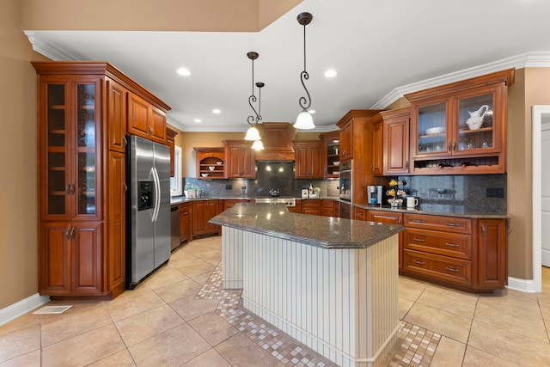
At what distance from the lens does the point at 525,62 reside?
2.63m

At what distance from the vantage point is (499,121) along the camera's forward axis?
262 cm

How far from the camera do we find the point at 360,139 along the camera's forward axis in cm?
395

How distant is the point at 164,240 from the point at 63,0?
2.84m

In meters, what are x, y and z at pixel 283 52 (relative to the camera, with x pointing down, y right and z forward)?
(-1.44, 0.09, 2.54)

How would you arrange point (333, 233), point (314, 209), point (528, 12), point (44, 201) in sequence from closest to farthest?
point (333, 233) → point (528, 12) → point (44, 201) → point (314, 209)

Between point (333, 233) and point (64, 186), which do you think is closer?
point (333, 233)

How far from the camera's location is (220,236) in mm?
5316

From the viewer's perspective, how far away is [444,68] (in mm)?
2893

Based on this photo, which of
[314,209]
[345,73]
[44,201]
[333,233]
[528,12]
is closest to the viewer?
[333,233]

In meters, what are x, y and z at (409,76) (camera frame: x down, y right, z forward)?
(-1.45, 1.84, 3.13)

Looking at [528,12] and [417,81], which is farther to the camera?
[417,81]

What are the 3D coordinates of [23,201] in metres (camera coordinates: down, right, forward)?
(0.18, -2.45, 2.23)

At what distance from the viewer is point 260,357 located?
1670 mm

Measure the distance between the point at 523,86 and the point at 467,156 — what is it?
98cm

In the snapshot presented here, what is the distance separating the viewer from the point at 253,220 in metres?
2.05

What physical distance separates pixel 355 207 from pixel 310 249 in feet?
7.73

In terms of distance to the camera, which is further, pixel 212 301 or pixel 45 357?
pixel 212 301

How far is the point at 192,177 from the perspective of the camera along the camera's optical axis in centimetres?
586

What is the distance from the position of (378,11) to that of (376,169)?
2.33 metres

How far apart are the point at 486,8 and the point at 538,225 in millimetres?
2429

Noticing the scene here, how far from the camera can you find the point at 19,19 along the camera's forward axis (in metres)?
2.18

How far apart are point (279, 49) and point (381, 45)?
108cm
